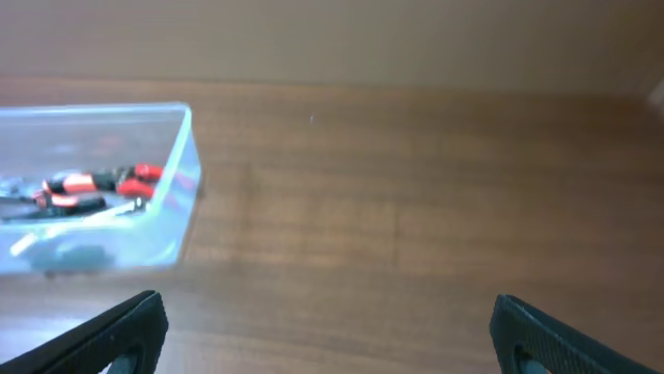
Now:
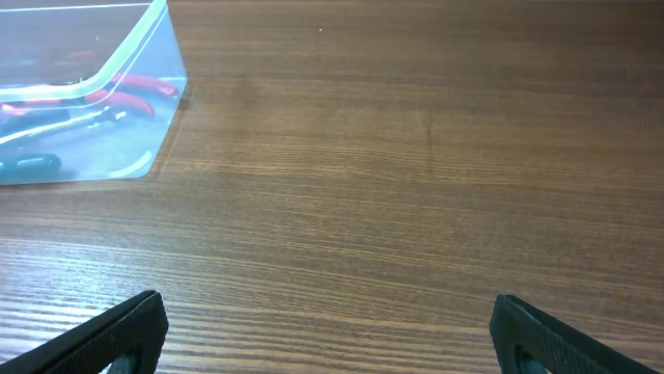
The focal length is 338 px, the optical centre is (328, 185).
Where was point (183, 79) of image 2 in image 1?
[198, 171]
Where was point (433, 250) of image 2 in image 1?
[395, 331]
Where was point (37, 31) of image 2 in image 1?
[83, 136]
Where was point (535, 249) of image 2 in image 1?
[471, 330]
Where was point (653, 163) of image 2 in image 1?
[564, 254]
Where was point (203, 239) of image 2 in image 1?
[222, 321]
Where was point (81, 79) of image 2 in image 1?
[114, 171]
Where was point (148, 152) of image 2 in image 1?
[174, 241]
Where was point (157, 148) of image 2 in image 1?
[180, 237]
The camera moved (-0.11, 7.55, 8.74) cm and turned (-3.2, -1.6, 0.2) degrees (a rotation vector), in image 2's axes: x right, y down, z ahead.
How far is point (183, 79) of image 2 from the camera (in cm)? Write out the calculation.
Same point in image 1: (198, 171)
Lens distortion: small
Corrected for the turn = (198, 171) rotated by (3.2, 1.6, -0.2) degrees = (208, 153)
Parallax in y = 153 - 79 = 74 px
Pixels from centre = 153 - 185 = -32 px
Depth = (focal length * move down - pixels from centre * move ahead) / parallax = (338 * 7.55 - (-32) * 8.74) / 74 = (2551.9 - (-279.68)) / 74 = 2831.58 / 74 = 38.3 cm
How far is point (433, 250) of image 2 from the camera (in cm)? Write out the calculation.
Same point in image 1: (395, 331)
Lens distortion: small
Corrected for the turn = (395, 331) rotated by (3.2, 1.6, -0.2) degrees = (404, 310)
Parallax in y = 310 - 250 = 60 px
Pixels from centre = 310 - 185 = 125 px
Depth = (focal length * move down - pixels from centre * move ahead) / parallax = (338 * 7.55 - 125 * 8.74) / 60 = (2551.9 - 1092.5) / 60 = 1459.4 / 60 = 24.3 cm
